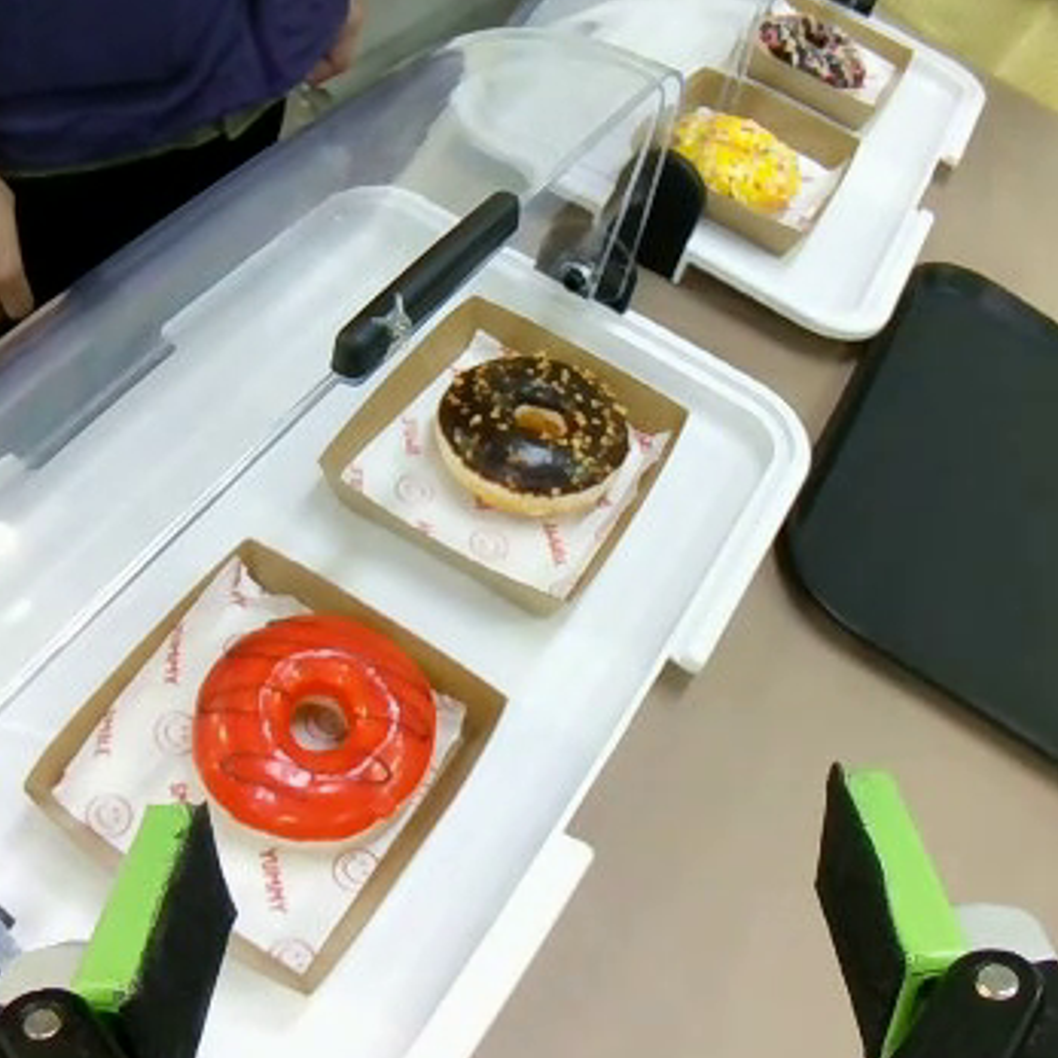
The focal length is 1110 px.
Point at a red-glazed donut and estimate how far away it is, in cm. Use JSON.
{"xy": [318, 791], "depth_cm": 39.3}
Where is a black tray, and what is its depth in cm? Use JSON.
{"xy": [1001, 516], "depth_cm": 58.5}
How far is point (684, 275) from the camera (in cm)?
66.0
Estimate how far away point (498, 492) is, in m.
0.502
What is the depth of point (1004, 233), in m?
0.770
